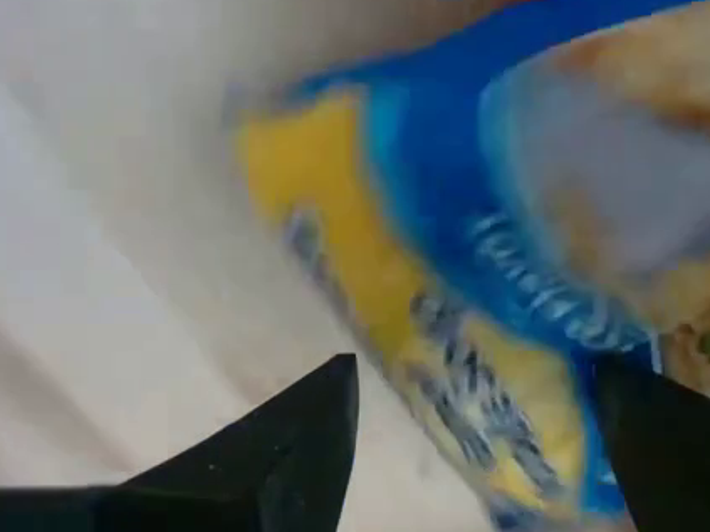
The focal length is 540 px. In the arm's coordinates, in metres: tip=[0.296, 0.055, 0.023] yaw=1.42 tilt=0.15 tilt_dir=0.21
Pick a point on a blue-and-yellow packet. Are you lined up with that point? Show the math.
Blue-and-yellow packet: at (571, 260)
Spot straight below the gripper: (486, 372)
Offset right in the picture ≈ 0.016 m
Offset up in the picture ≈ 0.024 m
Picture right, in the arm's axes = (cos(yaw), sin(yaw)) = (cos(1.42), sin(1.42)) = (0.150, 0.989)
Picture up, in the arm's axes = (-sin(yaw), cos(yaw)) = (-0.989, 0.150)
Move = offset right * picture right + offset up * picture up = 0.016 * (0.150, 0.989) + 0.024 * (-0.989, 0.150) = (-0.021, 0.019) m
Goal = tip + move = (0.296, 0.055) + (-0.021, 0.019) = (0.275, 0.074) m
Distance to move = sqrt((-0.021)^2 + 0.019^2) = 0.028 m
Lined up (within 0.02 m)? 0.028 >= 0.02, so no
